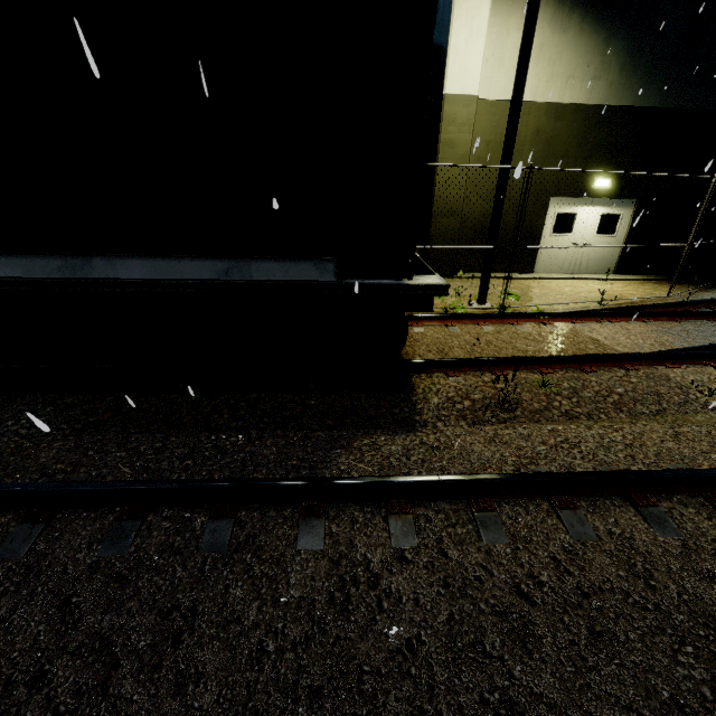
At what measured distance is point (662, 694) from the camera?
196cm

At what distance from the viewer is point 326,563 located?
2590 mm

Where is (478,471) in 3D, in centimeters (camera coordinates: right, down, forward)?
(116, 110, 345)

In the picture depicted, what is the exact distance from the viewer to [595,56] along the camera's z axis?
10109 millimetres

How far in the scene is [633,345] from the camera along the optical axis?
21.5 feet

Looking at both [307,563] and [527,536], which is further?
[527,536]

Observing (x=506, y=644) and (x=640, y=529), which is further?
(x=640, y=529)

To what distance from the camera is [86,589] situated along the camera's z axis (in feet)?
7.82

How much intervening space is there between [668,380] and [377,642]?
5.70 m

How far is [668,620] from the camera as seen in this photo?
7.54 ft

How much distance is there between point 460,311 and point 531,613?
21.2 feet

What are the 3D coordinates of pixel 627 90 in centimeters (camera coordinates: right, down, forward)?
(789, -785, 1049)

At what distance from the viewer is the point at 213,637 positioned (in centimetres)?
215

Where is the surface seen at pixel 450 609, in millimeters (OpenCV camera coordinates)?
(600, 1633, 2328)

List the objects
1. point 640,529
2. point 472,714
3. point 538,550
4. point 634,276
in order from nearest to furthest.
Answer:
point 472,714, point 538,550, point 640,529, point 634,276

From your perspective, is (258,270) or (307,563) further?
(258,270)

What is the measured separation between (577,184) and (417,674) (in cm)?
1377

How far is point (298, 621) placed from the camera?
2.24 meters

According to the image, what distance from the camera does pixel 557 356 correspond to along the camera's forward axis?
546cm

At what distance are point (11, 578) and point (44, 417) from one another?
7.54ft

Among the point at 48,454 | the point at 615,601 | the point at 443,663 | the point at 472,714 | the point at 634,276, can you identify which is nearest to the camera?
the point at 472,714

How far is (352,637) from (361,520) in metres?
0.84

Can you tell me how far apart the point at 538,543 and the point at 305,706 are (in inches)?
76.6
